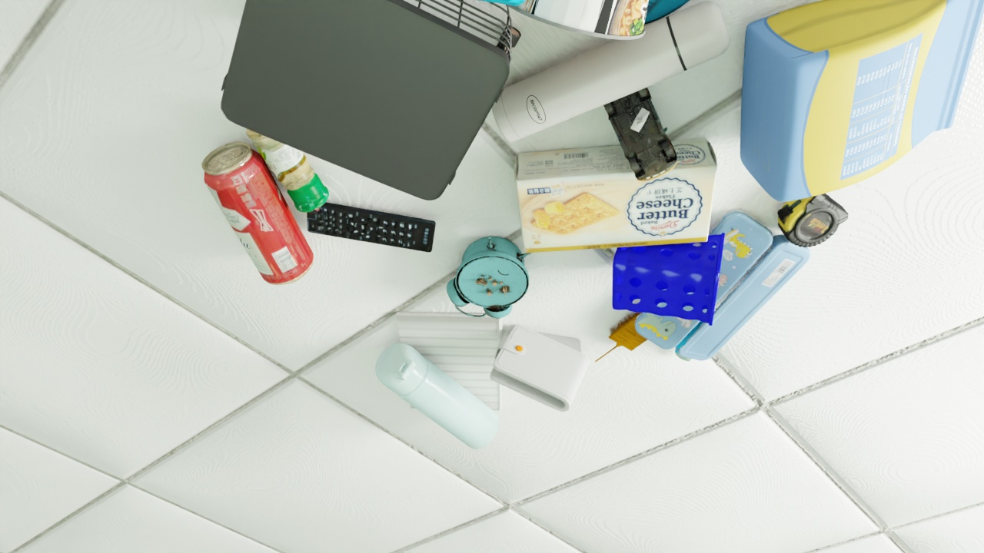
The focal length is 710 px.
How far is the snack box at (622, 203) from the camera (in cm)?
77.2
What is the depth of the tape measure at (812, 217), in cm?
79.6
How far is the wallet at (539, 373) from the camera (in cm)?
94.3
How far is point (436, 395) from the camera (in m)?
0.978
